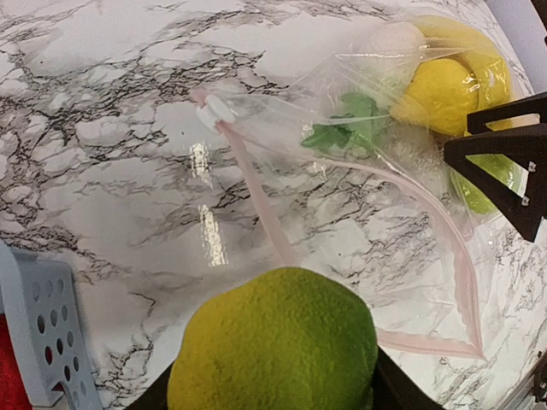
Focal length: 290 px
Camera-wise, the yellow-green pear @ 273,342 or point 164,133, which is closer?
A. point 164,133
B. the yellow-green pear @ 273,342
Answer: B
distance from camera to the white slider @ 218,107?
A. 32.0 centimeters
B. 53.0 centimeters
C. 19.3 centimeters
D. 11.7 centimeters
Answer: C
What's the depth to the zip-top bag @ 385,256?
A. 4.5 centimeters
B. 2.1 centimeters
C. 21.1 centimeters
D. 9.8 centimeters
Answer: C
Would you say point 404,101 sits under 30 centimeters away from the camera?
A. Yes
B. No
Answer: A
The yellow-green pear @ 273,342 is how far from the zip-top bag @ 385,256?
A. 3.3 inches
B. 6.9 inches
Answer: B
